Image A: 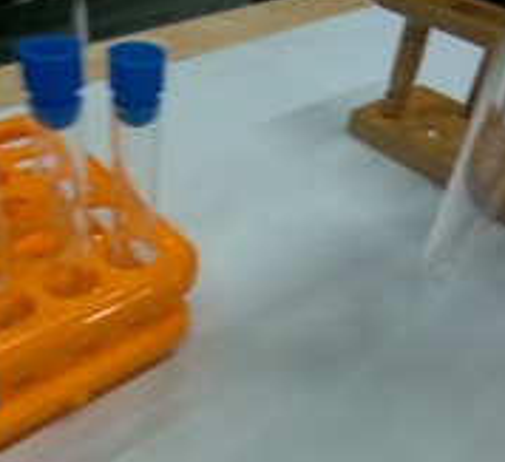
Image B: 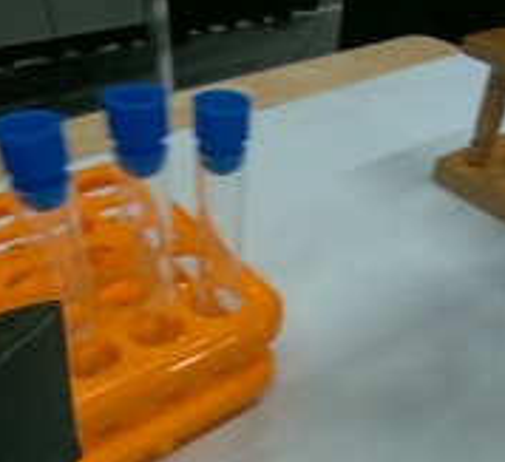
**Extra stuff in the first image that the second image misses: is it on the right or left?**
right

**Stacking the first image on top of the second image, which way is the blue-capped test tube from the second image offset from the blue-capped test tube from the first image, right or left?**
right

